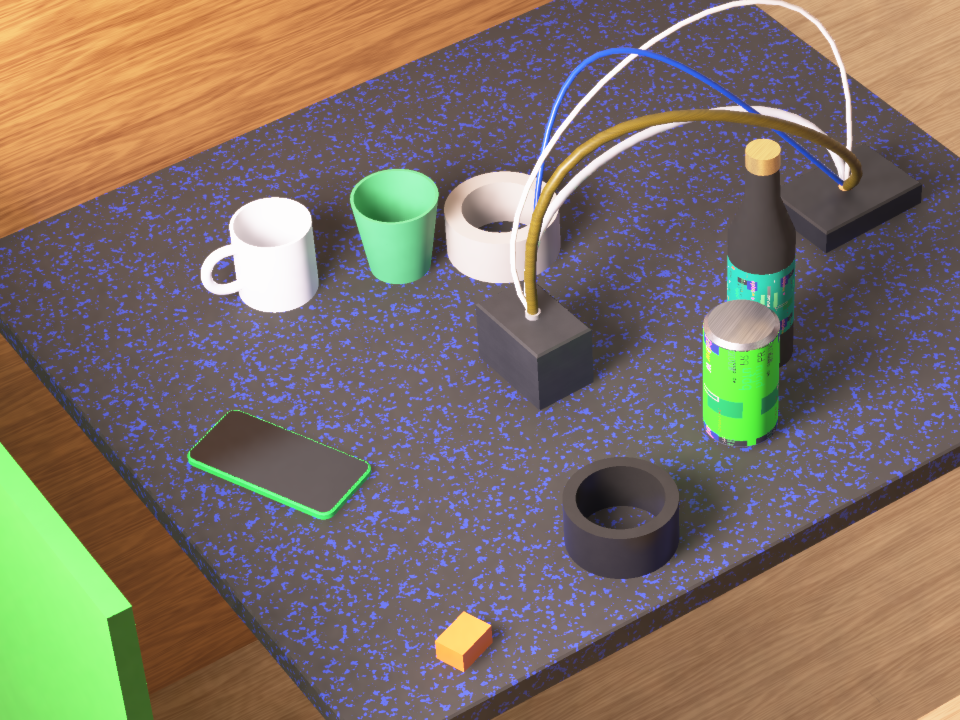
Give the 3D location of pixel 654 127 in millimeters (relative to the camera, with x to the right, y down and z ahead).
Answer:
(162, -215, 2686)

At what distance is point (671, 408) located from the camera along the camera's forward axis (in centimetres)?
259.5

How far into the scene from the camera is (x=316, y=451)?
101.03 inches

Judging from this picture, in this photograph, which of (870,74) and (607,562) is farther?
(870,74)

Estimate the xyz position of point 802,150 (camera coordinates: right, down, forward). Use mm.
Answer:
(301, -196, 2708)

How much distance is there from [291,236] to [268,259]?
0.08 m

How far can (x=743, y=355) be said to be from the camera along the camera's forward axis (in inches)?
97.45

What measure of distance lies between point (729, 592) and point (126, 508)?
0.73 meters

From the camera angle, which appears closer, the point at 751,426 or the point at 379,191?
the point at 751,426

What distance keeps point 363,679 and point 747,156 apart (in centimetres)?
55.7

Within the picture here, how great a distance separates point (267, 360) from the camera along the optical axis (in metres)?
2.67

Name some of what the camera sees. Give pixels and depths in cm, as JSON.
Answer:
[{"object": "mug", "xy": [269, 256], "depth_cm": 267.7}]

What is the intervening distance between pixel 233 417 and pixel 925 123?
170.5 cm

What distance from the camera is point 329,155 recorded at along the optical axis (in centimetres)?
289.6

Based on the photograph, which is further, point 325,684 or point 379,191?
point 379,191

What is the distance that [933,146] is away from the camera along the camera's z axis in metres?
2.86

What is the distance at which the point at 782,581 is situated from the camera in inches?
133.95

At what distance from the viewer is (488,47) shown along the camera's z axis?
3.02 m
